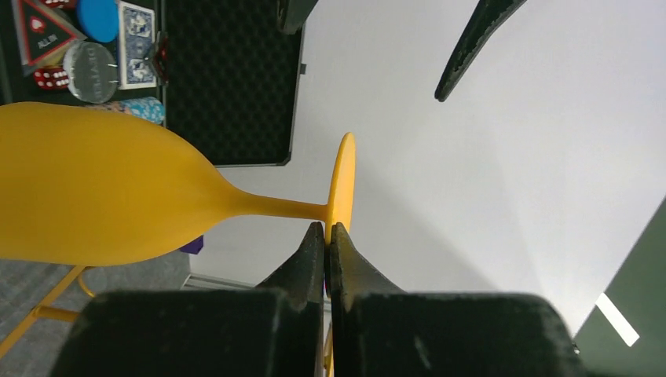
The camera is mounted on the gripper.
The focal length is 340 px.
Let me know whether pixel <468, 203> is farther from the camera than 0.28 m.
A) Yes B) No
A) Yes
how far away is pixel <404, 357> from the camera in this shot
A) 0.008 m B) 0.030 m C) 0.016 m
B) 0.030 m
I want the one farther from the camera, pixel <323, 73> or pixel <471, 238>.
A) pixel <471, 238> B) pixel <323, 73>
A) pixel <471, 238>
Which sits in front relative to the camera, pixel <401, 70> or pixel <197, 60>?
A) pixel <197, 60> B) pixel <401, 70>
A) pixel <197, 60>
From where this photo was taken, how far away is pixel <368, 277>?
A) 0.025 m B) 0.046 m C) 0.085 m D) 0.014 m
C) 0.085 m
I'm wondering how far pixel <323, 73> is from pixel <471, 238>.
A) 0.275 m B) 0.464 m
B) 0.464 m
